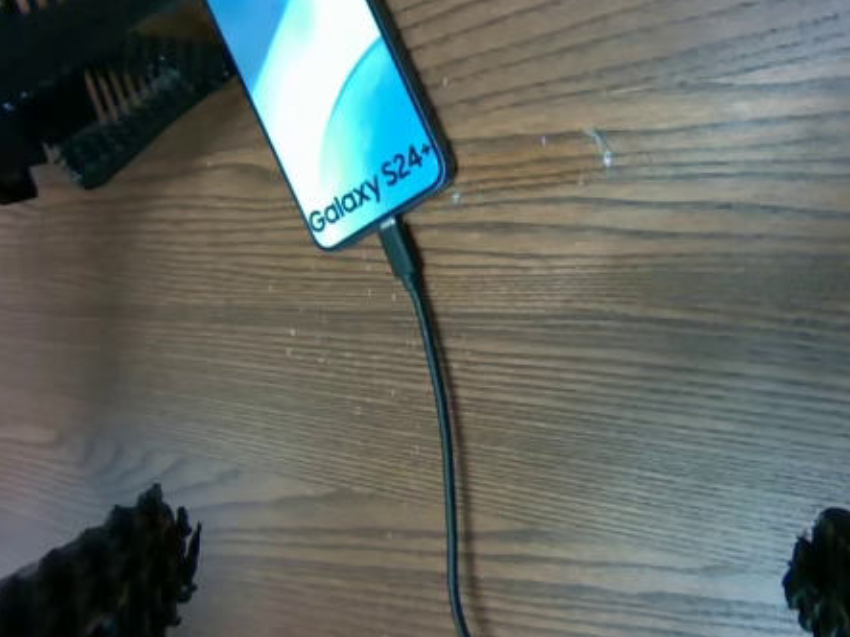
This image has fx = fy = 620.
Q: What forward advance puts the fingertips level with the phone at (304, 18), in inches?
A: 7.5 inches
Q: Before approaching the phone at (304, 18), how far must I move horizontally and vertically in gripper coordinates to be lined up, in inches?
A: left by 3.1 inches; up by 2.9 inches
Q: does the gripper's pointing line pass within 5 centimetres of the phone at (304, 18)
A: no
